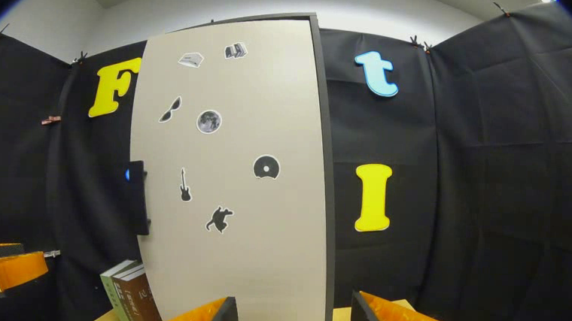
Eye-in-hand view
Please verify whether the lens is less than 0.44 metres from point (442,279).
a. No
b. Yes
a

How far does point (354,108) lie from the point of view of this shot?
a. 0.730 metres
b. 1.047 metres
b

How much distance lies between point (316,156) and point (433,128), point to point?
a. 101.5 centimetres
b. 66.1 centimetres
a

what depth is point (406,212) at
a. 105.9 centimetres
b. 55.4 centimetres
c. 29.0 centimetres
a

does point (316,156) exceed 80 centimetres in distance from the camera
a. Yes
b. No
b

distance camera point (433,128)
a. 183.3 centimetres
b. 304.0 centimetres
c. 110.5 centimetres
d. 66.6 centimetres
c

